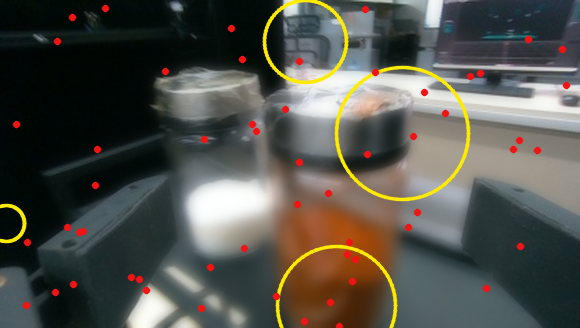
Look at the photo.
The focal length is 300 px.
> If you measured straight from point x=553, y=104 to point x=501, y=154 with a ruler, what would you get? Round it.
1 ft.
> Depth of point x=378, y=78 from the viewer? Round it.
6 ft.
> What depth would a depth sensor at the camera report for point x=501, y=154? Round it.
4 ft.
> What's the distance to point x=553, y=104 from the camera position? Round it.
4 ft.
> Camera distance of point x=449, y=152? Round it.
5 ft.
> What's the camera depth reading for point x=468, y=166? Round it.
4 ft.
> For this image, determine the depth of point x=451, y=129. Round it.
4 ft.
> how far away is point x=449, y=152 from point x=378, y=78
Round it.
2 ft.
